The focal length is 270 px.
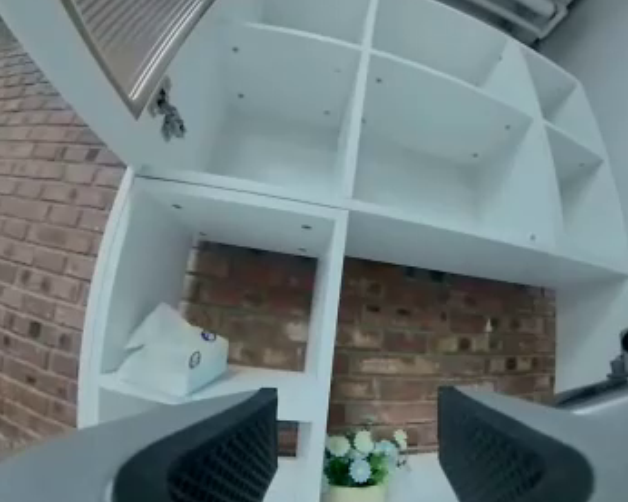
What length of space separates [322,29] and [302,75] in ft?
1.01

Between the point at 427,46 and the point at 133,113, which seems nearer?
the point at 133,113

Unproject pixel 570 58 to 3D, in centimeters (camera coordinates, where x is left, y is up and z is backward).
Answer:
(-121.7, 99.8, -82.9)

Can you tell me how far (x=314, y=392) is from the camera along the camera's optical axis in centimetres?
29.3

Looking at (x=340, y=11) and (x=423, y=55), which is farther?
(x=423, y=55)

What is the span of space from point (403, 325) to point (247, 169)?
0.52m

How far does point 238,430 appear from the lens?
0.236ft

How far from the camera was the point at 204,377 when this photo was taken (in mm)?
318

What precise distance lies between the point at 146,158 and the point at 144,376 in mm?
270

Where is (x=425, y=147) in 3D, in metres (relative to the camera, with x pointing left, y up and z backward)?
(-0.283, 0.275, -0.650)

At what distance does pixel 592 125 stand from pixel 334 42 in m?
0.77

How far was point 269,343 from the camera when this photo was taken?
1.941 feet

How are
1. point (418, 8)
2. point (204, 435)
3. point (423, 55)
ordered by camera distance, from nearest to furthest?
point (204, 435)
point (418, 8)
point (423, 55)

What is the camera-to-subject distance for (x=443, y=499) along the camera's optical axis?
1.310 ft

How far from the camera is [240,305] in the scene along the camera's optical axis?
607 millimetres

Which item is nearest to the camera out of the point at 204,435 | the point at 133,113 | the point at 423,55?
the point at 204,435

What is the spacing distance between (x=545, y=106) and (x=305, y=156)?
0.83 meters

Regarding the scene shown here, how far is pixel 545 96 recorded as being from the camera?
0.64 metres

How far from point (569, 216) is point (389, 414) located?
0.75m

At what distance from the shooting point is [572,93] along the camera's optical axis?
0.57 metres

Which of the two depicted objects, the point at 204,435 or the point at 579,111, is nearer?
the point at 204,435

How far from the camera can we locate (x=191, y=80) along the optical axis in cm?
40.1

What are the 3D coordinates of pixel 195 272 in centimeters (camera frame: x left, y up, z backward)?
(26.9, -4.8, -61.5)
